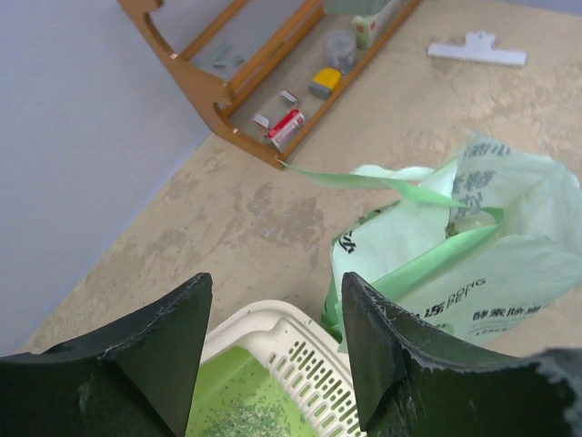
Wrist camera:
Operator: Which of these two is further from the camera: the surface at (60, 283), the surface at (425, 351)?
A: the surface at (60, 283)
B: the surface at (425, 351)
Robot: A
Operator: Of the surface at (239, 299) and the surface at (63, 348), which sits deeper in the scene?
A: the surface at (63, 348)
B: the surface at (239, 299)
Robot: B
Operator: The surface at (216, 313) or the surface at (215, 422), which one's closer?
A: the surface at (215, 422)
B: the surface at (216, 313)
Robot: A
Operator: What's the z-distance of the surface at (367, 320) from the camera?
A: 64 millimeters
B: 102 millimeters
C: 163 millimeters
D: 40 millimeters
Robot: B
Operator: Could you tell me how far apart the surface at (215, 422) and the surface at (63, 348) really are?
A: 451 millimeters
B: 124 millimeters
C: 236 millimeters
D: 65 millimeters
Robot: A
